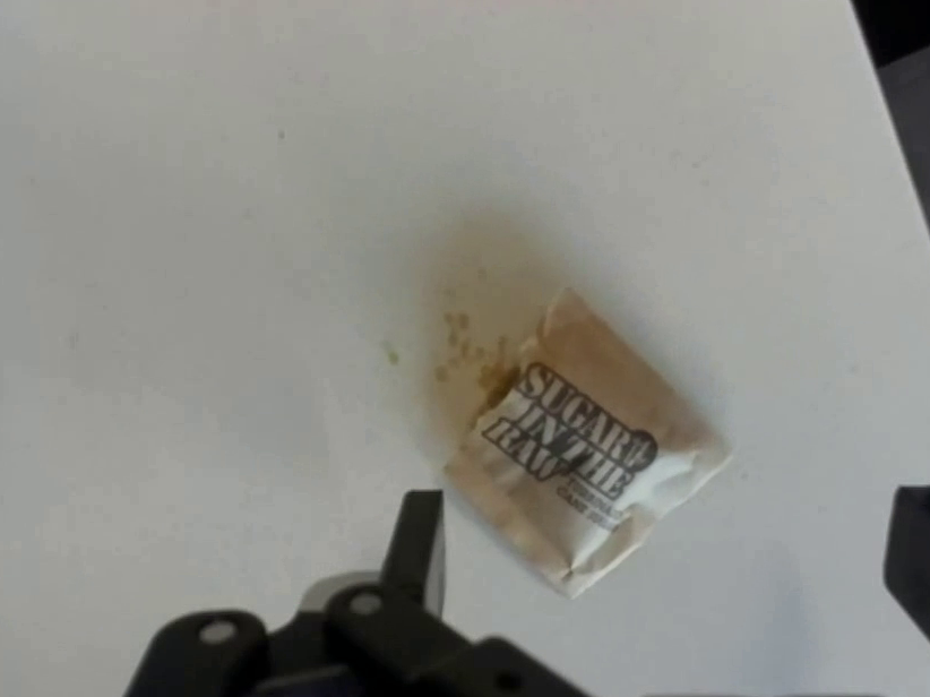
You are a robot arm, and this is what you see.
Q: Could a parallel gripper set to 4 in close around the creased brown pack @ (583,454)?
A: yes
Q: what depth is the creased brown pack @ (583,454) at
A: The depth is 0.173 m.
